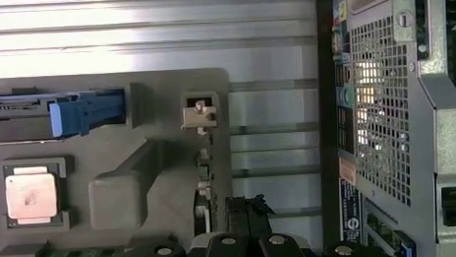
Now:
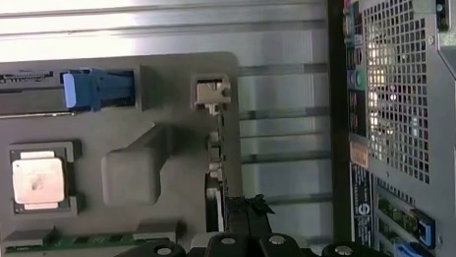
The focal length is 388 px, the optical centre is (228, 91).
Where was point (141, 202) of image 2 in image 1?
[127, 224]
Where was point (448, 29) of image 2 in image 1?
[428, 56]
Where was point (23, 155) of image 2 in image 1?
[16, 170]
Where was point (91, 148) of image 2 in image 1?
[84, 164]
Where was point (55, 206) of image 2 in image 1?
[48, 221]
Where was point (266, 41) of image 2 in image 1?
[257, 57]
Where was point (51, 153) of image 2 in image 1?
[44, 168]
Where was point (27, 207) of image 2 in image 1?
[20, 222]
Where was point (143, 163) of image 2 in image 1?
[129, 188]
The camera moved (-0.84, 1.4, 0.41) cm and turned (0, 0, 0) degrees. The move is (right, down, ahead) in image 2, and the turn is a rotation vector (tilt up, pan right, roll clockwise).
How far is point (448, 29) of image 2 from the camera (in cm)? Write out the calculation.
Match in image 1: (428, 56)
Lens distortion: small
Corrected for the turn = (428, 56) rotated by (0, 0, 0) degrees = (428, 56)
Disparity in y = 56 − 29 = 27 px
Pixels from centre = 56 − 91 = -35 px
Depth = (focal length × move down − pixels from centre × move ahead) ÷ disparity = (388 × 1.4 − (-35) × 0.41) ÷ 27 = (543.2 − (-14.35)) ÷ 27 = 557.55 ÷ 27 = 20.6 cm
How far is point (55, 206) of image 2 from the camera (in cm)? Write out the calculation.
Match in image 1: (48, 221)
Lens distortion: small
Corrected for the turn = (48, 221) rotated by (0, 0, 0) degrees = (48, 221)
Disparity in y = 221 − 206 = 15 px
Pixels from centre = 221 − 91 = 130 px
Depth = (focal length × move down − pixels from centre × move ahead) ÷ disparity = (388 × 1.4 − 130 × 0.41) ÷ 15 = (543.2 − 53.3) ÷ 15 = 489.9 ÷ 15 = 32.7 cm
